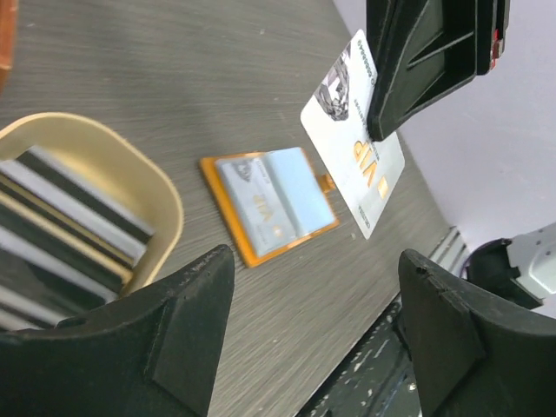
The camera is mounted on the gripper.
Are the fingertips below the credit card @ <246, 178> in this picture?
Yes.
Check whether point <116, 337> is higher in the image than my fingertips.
No.
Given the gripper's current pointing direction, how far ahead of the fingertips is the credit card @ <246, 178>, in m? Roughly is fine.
0.16 m.
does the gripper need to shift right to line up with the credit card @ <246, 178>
No.
